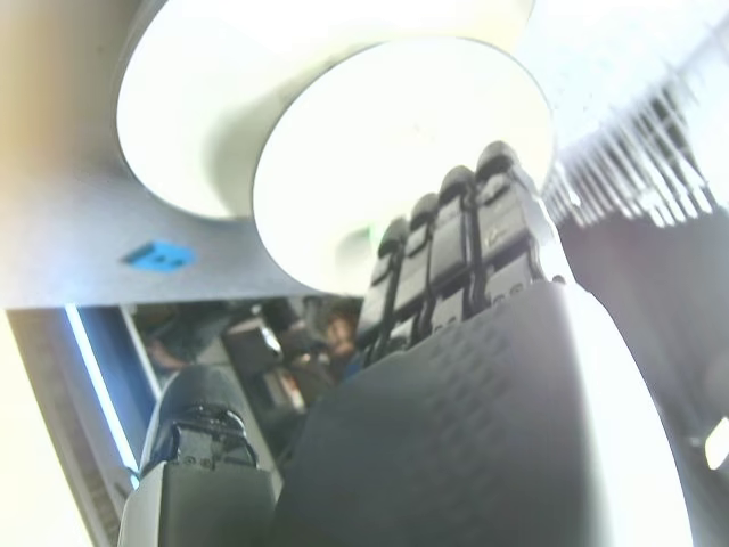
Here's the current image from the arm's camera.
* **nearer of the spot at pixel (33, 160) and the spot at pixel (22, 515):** The spot at pixel (33, 160).
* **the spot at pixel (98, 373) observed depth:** 46 cm.
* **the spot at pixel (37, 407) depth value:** 40 cm.
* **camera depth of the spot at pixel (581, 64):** 30 cm.
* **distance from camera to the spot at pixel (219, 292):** 41 cm.
